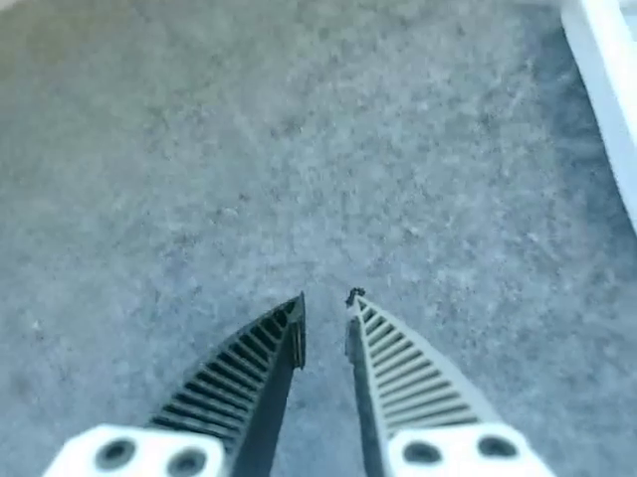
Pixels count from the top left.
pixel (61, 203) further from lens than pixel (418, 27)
Yes
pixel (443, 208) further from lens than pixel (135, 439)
Yes
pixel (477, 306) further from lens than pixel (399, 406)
Yes
